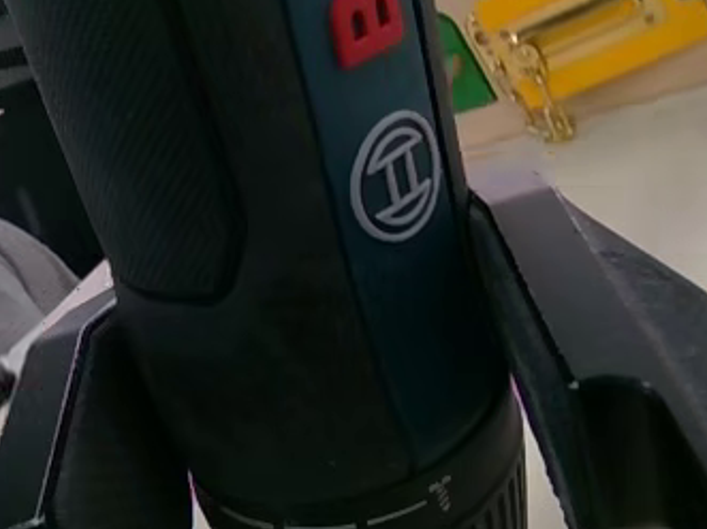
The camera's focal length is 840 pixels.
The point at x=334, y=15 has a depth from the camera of 60 millimeters.
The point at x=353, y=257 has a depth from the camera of 66 millimeters.
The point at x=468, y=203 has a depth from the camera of 78 millimeters.
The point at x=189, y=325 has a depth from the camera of 70 millimeters.
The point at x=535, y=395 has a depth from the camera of 66 millimeters.
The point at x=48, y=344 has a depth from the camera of 78 millimeters.
